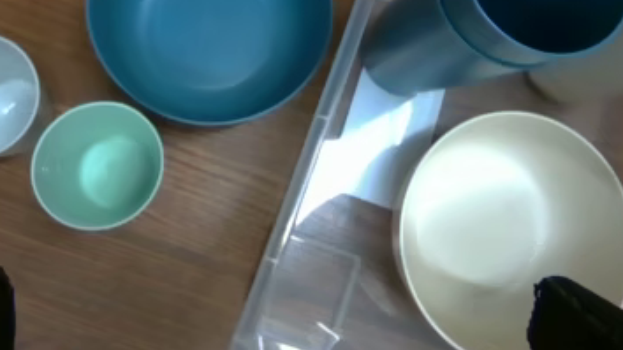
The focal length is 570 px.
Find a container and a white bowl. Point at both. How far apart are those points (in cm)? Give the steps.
Container: at (337, 349), depth ≈ 42.0 cm
White bowl: at (513, 217), depth ≈ 45.2 cm
Difference in the image plane ≈ 16.9 cm
Depth difference = 45.2 - 42.0 = 3.2 cm
Total distance = sqrt(difference in the image plane^2 + depth difference^2) = sqrt(16.9^2 + 3.2^2) = 17.2 cm
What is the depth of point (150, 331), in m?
0.405
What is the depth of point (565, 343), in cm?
8.5
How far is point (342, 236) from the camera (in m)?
0.436
